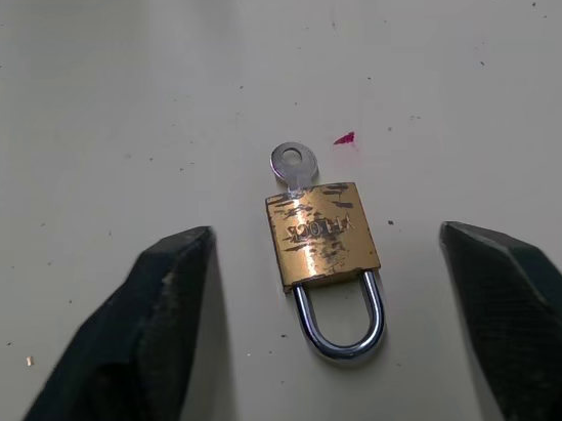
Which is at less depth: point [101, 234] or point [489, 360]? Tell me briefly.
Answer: Point [489, 360].
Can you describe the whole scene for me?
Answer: A small, worn brass padlock with a shiny silver shackle lies on a pale surface dotted with dark specks. A little key is in the lock, and a small pink mark or scrap is nearby. Two dark gripper fingers reach in from the left and right edges of the view.
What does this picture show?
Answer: It shows a small brass padlock with a key in it, lying on a pale, speckled surface between two dark gripper fingers.
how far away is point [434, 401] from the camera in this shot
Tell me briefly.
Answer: The depth is 3.5 inches.
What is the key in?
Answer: The key is in the brass padlock.
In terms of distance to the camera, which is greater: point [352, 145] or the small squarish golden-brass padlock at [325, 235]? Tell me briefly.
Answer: Point [352, 145] is more distant.
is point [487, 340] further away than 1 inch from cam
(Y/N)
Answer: Y.
